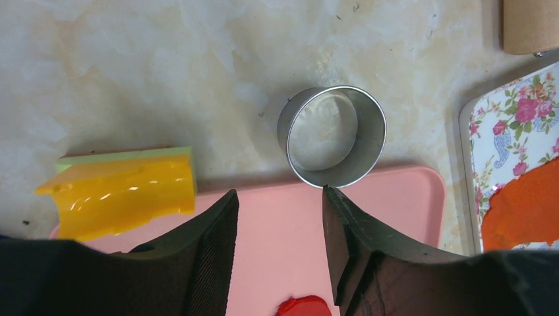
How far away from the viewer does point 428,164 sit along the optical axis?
9.89 inches

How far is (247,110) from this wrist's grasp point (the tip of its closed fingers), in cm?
7.9

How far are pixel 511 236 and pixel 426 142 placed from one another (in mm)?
162

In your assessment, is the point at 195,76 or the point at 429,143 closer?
the point at 195,76

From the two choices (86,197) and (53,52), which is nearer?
(86,197)

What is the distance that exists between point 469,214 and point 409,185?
8.5cm

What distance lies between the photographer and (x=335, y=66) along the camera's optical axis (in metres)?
0.21

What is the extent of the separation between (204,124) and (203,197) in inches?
2.10

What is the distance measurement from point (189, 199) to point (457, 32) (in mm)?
236

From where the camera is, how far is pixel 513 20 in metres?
0.21

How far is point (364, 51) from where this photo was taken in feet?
0.69

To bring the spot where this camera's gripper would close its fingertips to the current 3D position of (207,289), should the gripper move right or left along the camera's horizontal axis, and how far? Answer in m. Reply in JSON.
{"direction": "left", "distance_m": 0.022}

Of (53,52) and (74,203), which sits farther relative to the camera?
(53,52)

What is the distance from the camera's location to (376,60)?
0.21m

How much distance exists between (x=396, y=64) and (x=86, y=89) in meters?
0.22

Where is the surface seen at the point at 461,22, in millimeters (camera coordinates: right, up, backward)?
(139, 107, -222)

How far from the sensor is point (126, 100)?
0.596 feet

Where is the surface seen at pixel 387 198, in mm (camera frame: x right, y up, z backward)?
(90, -35, -248)

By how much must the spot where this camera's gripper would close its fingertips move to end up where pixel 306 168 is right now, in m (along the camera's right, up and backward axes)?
(0.017, 0.011, -0.075)

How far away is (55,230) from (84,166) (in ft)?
0.25

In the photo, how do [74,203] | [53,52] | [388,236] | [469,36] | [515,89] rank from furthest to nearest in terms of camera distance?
[515,89], [469,36], [53,52], [74,203], [388,236]

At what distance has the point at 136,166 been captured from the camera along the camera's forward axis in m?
0.15

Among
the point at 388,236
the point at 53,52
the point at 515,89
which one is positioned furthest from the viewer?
the point at 515,89

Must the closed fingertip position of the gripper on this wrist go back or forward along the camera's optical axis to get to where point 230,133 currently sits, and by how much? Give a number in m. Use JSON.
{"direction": "forward", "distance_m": 0.053}

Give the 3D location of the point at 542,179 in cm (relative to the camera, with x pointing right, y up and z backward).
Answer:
(26.1, -2.2, -28.4)

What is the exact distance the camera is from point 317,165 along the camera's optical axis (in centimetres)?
22.6

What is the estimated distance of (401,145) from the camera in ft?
0.79
